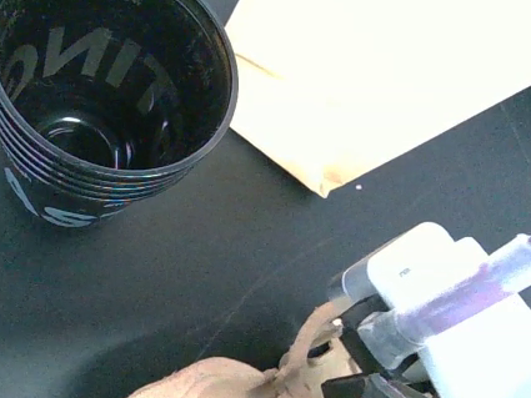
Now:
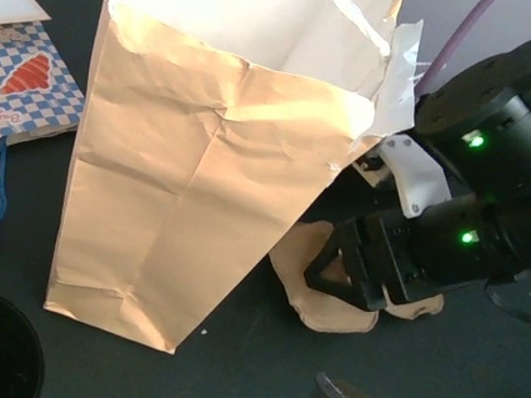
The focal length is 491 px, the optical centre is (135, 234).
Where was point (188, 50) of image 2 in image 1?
out of view
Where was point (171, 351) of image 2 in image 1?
[321, 190]
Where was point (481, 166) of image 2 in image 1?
moved
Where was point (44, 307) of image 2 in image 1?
hidden
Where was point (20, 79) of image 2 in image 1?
out of view
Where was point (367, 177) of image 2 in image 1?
out of view
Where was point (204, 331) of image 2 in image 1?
[358, 184]
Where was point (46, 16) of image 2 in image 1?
out of view
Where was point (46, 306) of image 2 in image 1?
hidden
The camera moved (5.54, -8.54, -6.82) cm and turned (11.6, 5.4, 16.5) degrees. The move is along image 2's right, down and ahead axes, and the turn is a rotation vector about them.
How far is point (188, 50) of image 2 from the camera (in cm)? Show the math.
Match in image 1: out of view, so can't triangulate
Depth: about 17.4 cm
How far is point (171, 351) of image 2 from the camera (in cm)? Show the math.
Match in image 1: (321, 190)
Lens distortion: small
Corrected for the turn = (321, 190) rotated by (-11.6, -5.4, -16.5) degrees = (264, 245)
Parallax in y = 245 - 351 = -106 px
Pixels from centre = 245 - 234 = 11 px
Depth = (focal length * move down - pixels from centre * move ahead) / parallax = (491 * (-8.54) - 11 * (-6.82)) / (-106) = (-4193.14 - (-75.02)) / (-106) = -4118.12 / (-106) = 38.9 cm
